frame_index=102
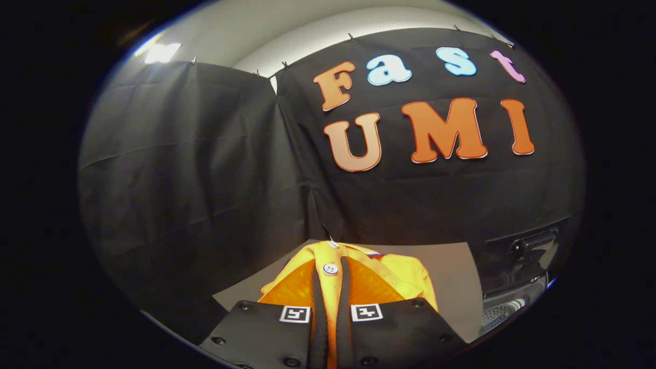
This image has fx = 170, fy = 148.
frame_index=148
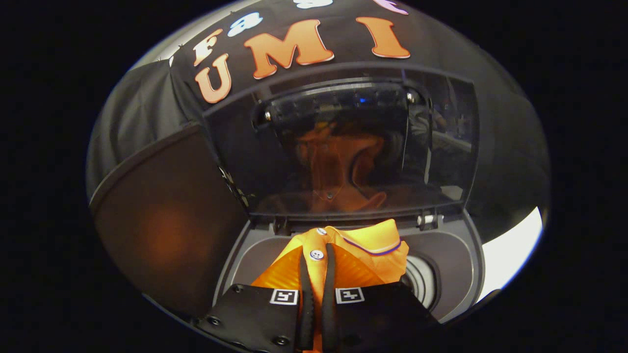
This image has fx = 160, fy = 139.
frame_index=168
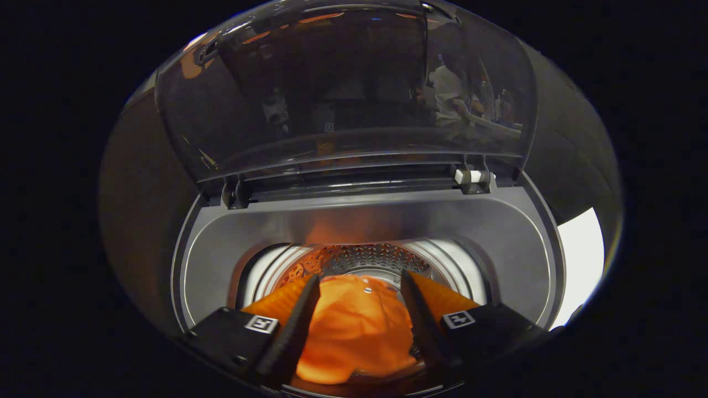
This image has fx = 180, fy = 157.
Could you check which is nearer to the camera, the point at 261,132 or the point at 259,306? The point at 259,306
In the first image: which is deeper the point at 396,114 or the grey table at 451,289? The point at 396,114
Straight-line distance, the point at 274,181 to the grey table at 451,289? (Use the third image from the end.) Around 0.882 m
